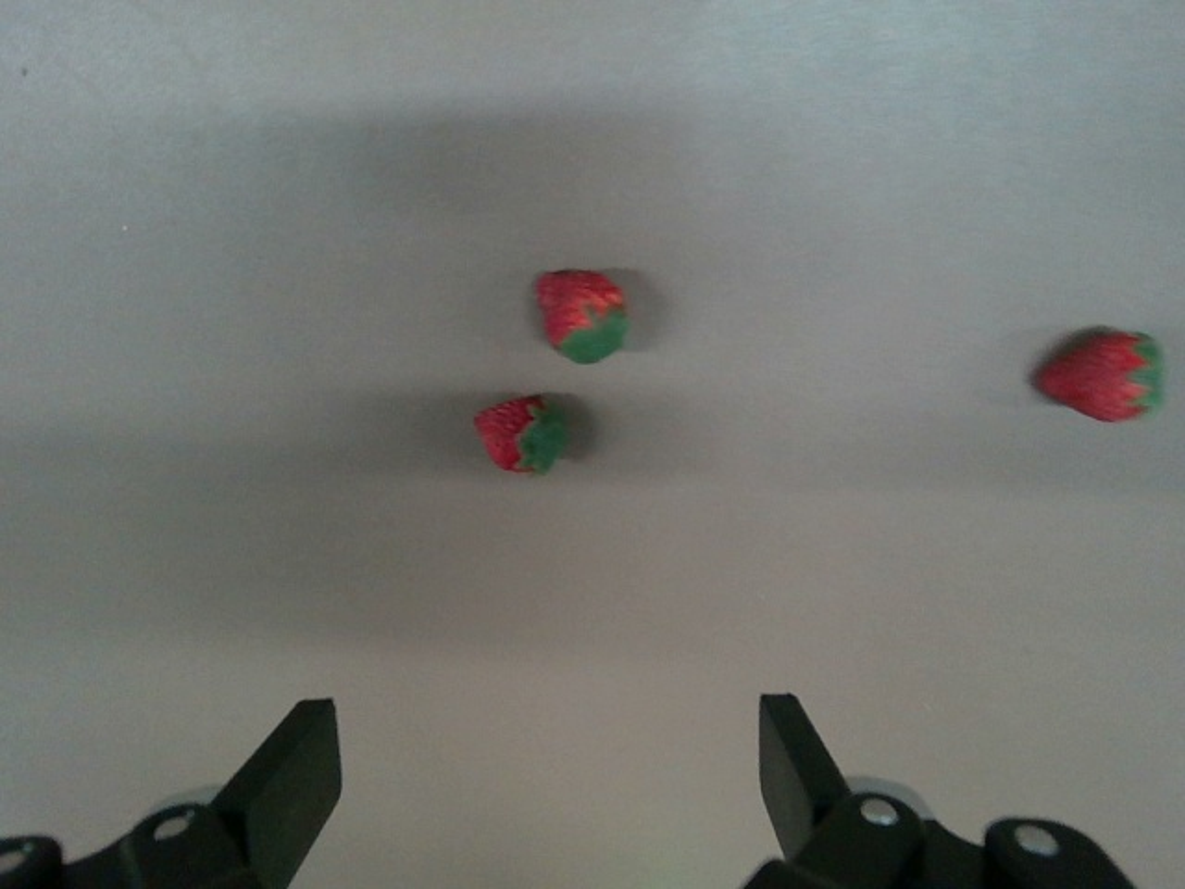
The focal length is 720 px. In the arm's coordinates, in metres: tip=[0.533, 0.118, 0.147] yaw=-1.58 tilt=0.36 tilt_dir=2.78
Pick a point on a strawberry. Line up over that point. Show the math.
Strawberry: pixel (1104, 375)
Going straight down, the gripper lands at: (613, 435)
Gap right in the picture ~ 0.171 m
Gap up in the picture ~ 0.042 m
Picture right, in the arm's axes = (cos(yaw), sin(yaw)) = (cos(-1.58), sin(-1.58)) = (-0.009, -1.000)
Picture up, in the arm's axes = (-sin(yaw), cos(yaw)) = (1.000, -0.009)
Move = gap right * picture right + gap up * picture up = 0.171 * (-0.009, -1.000) + 0.042 * (1.000, -0.009) = (0.040, -0.171) m
Goal = tip + move = (0.533, 0.118) + (0.040, -0.171) = (0.573, -0.053) m
Length of the move = sqrt(0.040**2 + (-0.171)**2) = 0.176 m
Lined up to begin with (within 0.02 m)? 0.176 >= 0.02, so no
